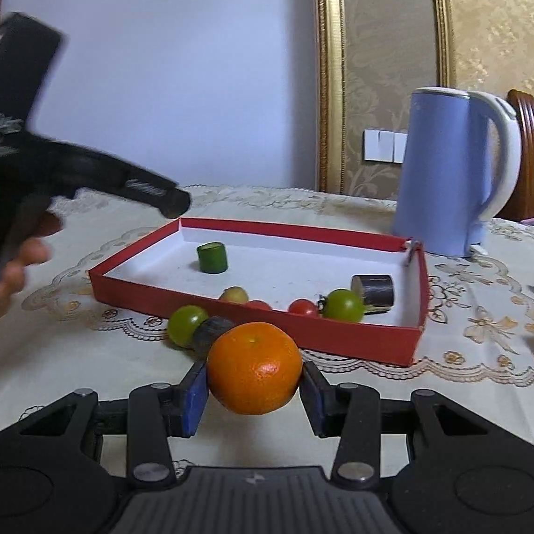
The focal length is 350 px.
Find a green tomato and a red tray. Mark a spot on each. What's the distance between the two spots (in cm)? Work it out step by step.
Green tomato: pixel (186, 319), depth ≈ 26.6 cm
Red tray: pixel (282, 264), depth ≈ 41.1 cm
Difference in the image plane ≈ 10.0 cm
Depth difference = 41.1 − 26.6 = 14.5 cm
Total distance = √(difference in the image plane² + depth difference²) = √(10.0² + 14.5²) = 17.6 cm
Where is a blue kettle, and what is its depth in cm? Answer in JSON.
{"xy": [448, 194], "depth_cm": 40.4}
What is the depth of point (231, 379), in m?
0.121
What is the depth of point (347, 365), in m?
0.254
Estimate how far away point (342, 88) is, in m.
0.834
